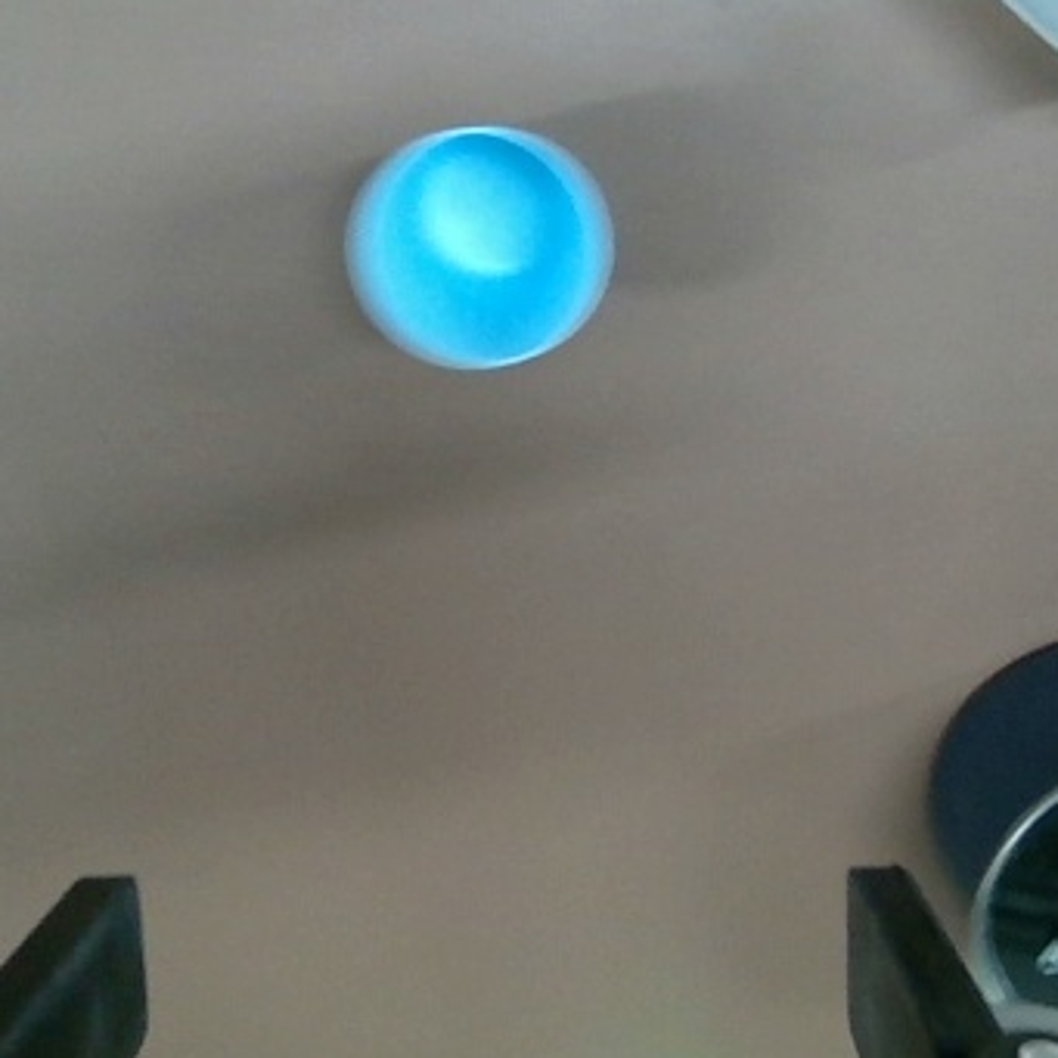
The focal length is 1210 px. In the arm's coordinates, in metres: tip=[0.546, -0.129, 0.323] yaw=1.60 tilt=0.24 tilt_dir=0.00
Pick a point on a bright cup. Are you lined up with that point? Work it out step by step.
Bright cup: at (479, 249)
Spot straight below the gripper: (547, 313)
Offset right in the image ≈ -0.022 m
Offset up in the image ≈ 0.034 m
Image right, in the arm's axes = (cos(yaw), sin(yaw)) = (cos(1.60), sin(1.60)) = (-0.029, 1.000)
Image up, in the arm's axes = (-sin(yaw), cos(yaw)) = (-1.000, -0.029)
Move = offset right × image right + offset up × image up = -0.022 × (-0.029, 1.000) + 0.034 × (-1.000, -0.029) = (-0.033, -0.023) m
New position = tip + move = (0.546, -0.129) + (-0.033, -0.023) = (0.513, -0.152) m
Length of the move = √((-0.033)² + (-0.023)²) = 0.040 m
Lined up (within 0.02 m)? 0.040 ≥ 0.02, so no
